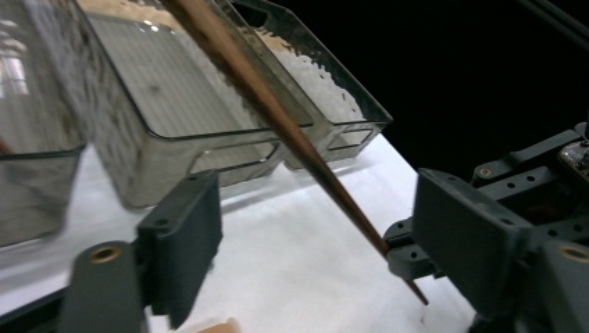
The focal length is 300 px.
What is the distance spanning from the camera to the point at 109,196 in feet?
0.685

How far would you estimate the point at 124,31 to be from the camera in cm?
33.8

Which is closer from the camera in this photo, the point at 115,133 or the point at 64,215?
the point at 64,215

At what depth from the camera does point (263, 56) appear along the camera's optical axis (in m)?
0.335

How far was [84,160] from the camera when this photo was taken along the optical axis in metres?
0.216

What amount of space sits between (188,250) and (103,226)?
0.155m

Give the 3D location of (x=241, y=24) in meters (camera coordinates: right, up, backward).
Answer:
(-0.063, 0.169, -0.354)

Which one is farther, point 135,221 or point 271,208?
point 271,208

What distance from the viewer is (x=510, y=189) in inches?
6.06

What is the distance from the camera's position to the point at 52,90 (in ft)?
0.536

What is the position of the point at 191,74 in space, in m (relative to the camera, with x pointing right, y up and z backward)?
(-0.121, 0.109, -0.353)

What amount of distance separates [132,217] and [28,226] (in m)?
0.058

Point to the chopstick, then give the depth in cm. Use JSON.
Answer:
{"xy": [278, 118], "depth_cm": 7.6}

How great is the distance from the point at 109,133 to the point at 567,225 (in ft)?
0.854

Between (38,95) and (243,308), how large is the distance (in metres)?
0.193

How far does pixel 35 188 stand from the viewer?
138 millimetres

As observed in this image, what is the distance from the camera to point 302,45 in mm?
488
